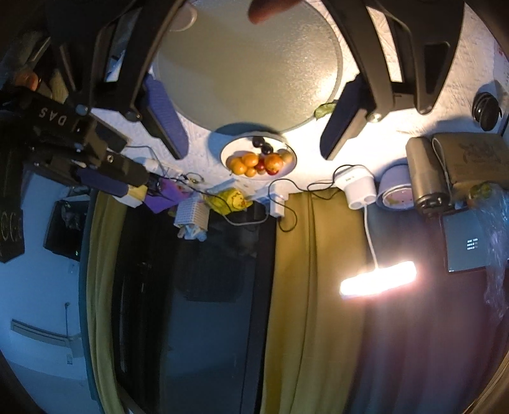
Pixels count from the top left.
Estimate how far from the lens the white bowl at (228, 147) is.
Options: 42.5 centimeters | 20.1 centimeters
42.5 centimeters

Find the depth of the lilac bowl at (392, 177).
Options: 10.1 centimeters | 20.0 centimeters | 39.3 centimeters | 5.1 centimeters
39.3 centimeters

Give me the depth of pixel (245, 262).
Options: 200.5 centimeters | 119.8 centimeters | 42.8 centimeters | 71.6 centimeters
71.6 centimeters

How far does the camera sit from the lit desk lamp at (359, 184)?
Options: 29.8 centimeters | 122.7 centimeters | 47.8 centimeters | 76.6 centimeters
47.8 centimeters

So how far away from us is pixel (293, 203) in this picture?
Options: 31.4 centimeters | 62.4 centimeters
62.4 centimeters

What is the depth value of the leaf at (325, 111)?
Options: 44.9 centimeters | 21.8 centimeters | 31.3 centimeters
31.3 centimeters

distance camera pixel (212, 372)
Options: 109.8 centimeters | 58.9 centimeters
58.9 centimeters

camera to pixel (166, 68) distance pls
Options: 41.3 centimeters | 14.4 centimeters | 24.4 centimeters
24.4 centimeters

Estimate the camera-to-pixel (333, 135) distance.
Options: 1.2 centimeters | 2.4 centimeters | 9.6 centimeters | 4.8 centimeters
9.6 centimeters

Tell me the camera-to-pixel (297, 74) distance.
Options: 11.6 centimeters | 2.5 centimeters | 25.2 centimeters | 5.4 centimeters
25.2 centimeters

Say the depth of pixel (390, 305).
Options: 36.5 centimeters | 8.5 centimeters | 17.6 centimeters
36.5 centimeters

